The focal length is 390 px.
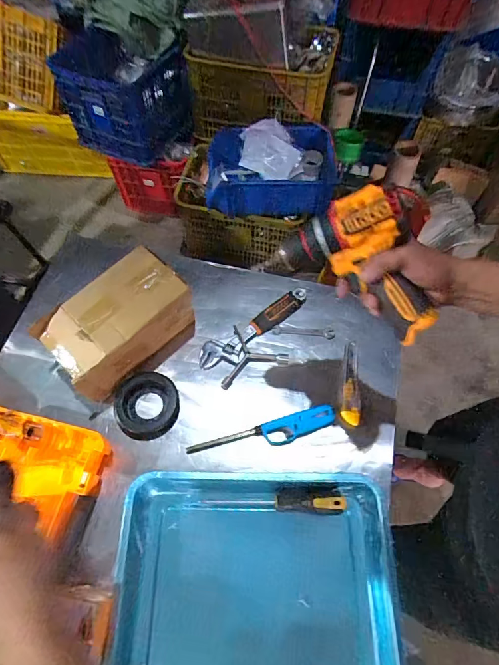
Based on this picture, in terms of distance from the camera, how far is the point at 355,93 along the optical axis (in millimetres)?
1595

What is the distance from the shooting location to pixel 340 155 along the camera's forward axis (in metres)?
1.533

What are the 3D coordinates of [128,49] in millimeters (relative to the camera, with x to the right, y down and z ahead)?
(-470, -1095, 1498)

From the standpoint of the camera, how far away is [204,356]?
0.730 meters

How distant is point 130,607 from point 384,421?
1.608 ft

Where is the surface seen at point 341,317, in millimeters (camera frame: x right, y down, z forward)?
(184, -30, 775)

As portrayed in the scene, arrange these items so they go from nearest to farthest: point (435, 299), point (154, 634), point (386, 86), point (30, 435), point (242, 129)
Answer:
point (435, 299), point (154, 634), point (30, 435), point (242, 129), point (386, 86)

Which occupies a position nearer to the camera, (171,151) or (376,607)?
(376,607)

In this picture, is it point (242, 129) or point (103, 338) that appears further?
point (242, 129)

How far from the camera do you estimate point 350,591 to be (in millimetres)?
573

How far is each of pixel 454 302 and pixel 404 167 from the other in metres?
1.703

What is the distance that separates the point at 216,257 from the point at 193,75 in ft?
2.210

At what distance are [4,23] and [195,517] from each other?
1830 millimetres

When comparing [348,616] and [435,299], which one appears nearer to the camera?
[435,299]

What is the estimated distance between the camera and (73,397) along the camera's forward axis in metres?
0.713

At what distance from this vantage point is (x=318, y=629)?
1.825 feet

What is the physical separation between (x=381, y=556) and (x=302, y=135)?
4.316 ft

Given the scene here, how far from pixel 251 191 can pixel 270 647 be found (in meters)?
1.242

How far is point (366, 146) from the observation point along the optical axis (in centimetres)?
163.2

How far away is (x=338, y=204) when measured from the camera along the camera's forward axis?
0.447 metres

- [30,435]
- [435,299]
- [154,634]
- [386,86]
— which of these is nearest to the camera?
[435,299]

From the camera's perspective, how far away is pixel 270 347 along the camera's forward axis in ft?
2.435

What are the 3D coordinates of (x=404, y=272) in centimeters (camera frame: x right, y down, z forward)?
(17.7, -6.8, 44.1)
